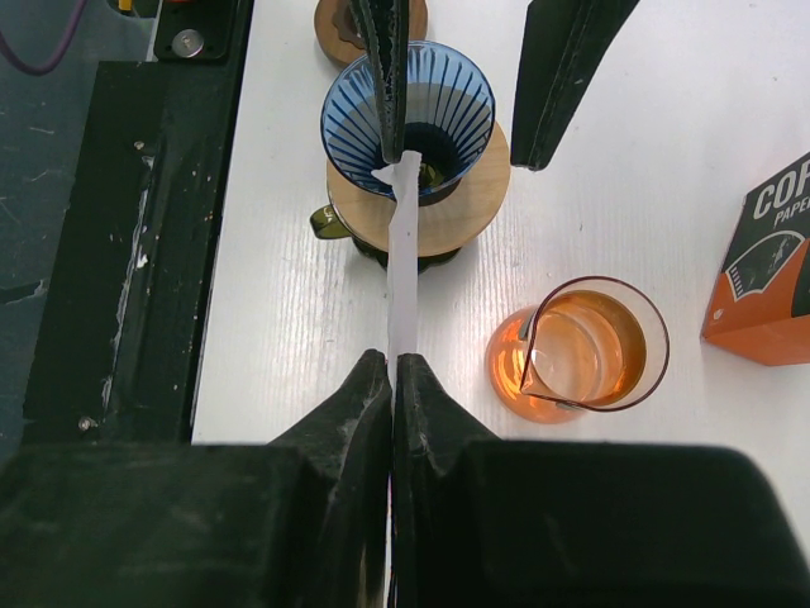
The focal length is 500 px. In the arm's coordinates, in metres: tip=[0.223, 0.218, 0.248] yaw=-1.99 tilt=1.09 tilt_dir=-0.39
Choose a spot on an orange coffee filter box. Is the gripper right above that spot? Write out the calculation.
Orange coffee filter box: pixel (757, 317)
Spot straight below the gripper: (413, 392)
Error right in the image ≈ 0.226 m
Error up in the image ≈ 0.047 m
Image right, in the arm's axes = (cos(yaw), sin(yaw)) = (cos(-1.99), sin(-1.99)) = (-0.407, -0.913)
Image up, in the arm's axes = (-sin(yaw), cos(yaw)) = (0.913, -0.407)
Move = error right × image right + error up × image up = 0.226 × (-0.407, -0.913) + 0.047 × (0.913, -0.407) = (-0.049, -0.225) m
New position = tip + move = (0.223, 0.218) + (-0.049, -0.225) = (0.174, -0.007) m
Distance to move = √((-0.049)² + (-0.225)²) = 0.230 m
Lined up (within 0.02 m)? 0.230 ≥ 0.02, so no
